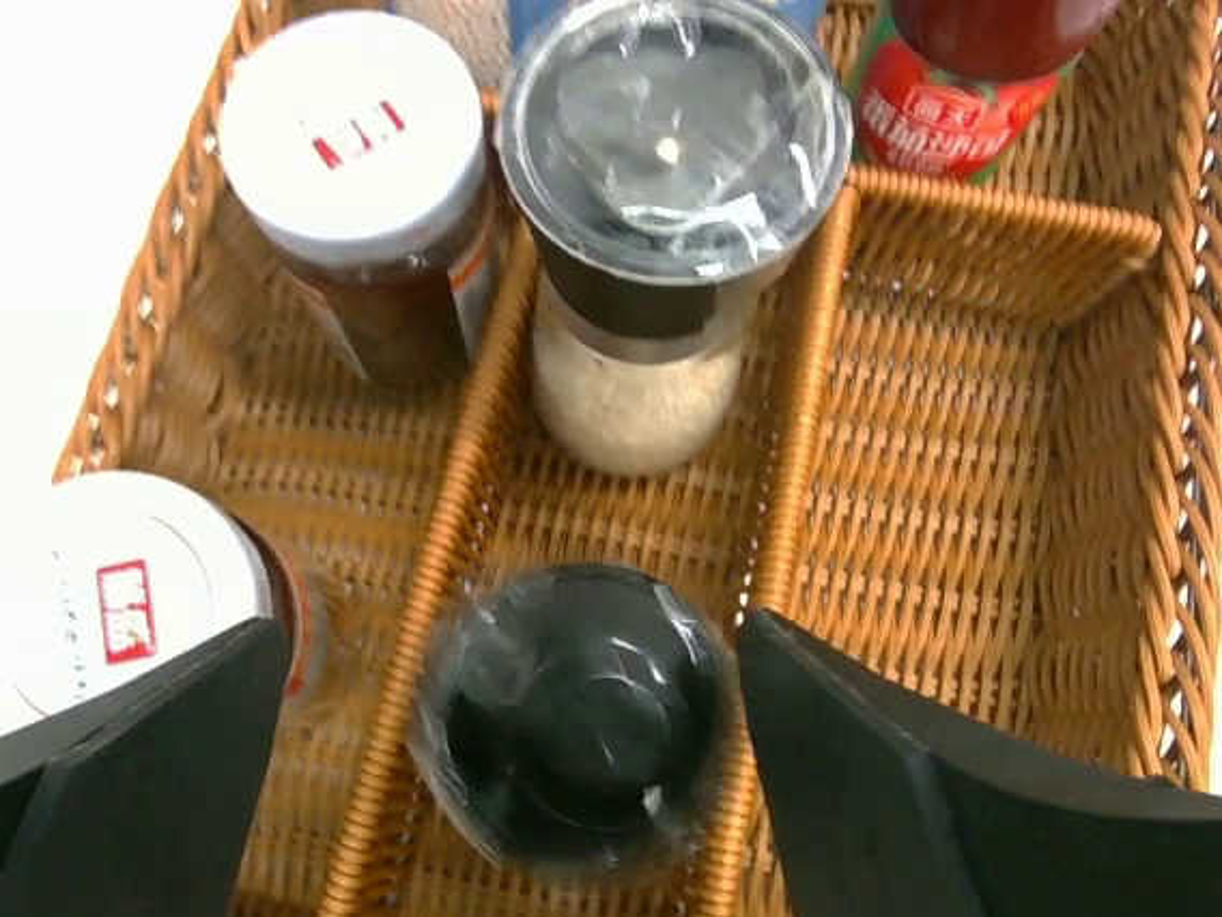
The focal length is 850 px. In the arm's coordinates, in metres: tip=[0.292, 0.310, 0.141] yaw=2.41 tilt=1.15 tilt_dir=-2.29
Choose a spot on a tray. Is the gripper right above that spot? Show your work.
Tray: at (960, 468)
Where the gripper would land: (509, 633)
Error right in the picture ≈ 0.135 m
Error up in the picture ≈ 0.066 m
Picture right, in the arm's axes = (cos(yaw), sin(yaw)) = (cos(2.41), sin(2.41)) = (-0.744, 0.668)
Picture up, in the arm's axes = (-sin(yaw), cos(yaw)) = (-0.668, -0.744)
Move = error right × picture right + error up × picture up = 0.135 × (-0.744, 0.668) + 0.066 × (-0.668, -0.744) = (-0.145, 0.041) m
Target = tip + move = (0.292, 0.310) + (-0.145, 0.041) = (0.147, 0.351) m
Distance to move = √((-0.145)² + 0.041²) = 0.151 m
Lined up (within 0.02 m)? 0.151 ≥ 0.02, so no
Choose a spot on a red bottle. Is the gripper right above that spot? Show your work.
Red bottle: at (951, 80)
Where the gripper would land: (509, 633)
Error right in the picture ≈ 0.109 m
Error up in the picture ≈ 0.139 m
Picture right, in the arm's axes = (cos(yaw), sin(yaw)) = (cos(2.41), sin(2.41)) = (-0.744, 0.668)
Picture up, in the arm's axes = (-sin(yaw), cos(yaw)) = (-0.668, -0.744)
Move = error right × picture right + error up × picture up = 0.109 × (-0.744, 0.668) + 0.139 × (-0.668, -0.744) = (-0.174, -0.031) m
Target = tip + move = (0.292, 0.310) + (-0.174, -0.031) = (0.118, 0.279) m
Distance to move = √((-0.174)² + (-0.031)²) = 0.177 m
Lined up (within 0.02 m)? 0.177 ≥ 0.02, so no
